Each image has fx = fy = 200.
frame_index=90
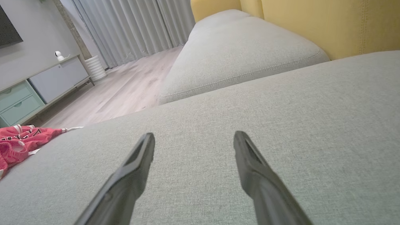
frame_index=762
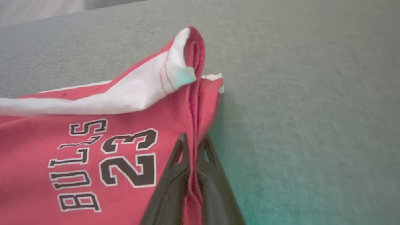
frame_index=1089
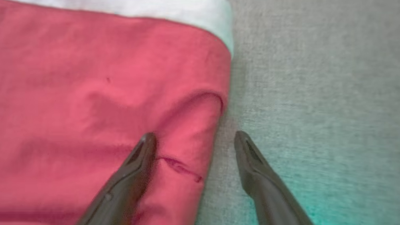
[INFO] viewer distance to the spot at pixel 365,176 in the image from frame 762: 4.6 in
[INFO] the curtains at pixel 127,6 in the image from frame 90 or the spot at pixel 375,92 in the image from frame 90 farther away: the curtains at pixel 127,6 in the image from frame 90
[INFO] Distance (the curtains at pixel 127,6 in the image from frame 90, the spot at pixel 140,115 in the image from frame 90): 146.6 in
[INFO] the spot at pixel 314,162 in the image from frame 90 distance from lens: 8.0 in
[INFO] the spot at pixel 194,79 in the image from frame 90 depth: 25.7 in
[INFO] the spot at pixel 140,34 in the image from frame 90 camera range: 144.7 in
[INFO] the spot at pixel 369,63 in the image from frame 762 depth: 6.5 in
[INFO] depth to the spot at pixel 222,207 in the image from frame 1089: 3.5 in
